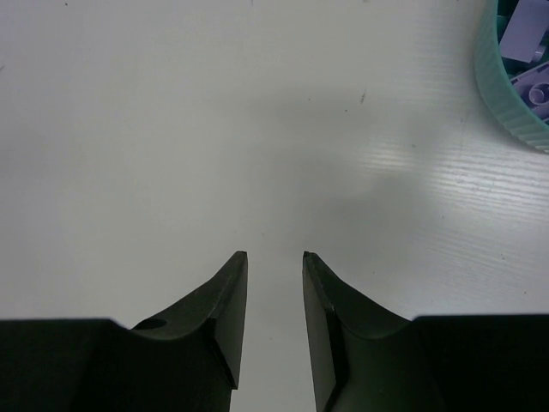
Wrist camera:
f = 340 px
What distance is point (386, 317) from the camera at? 8 cm
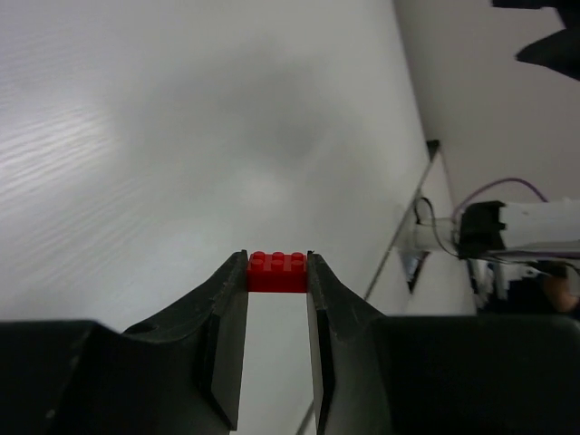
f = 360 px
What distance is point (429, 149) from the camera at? 90 cm
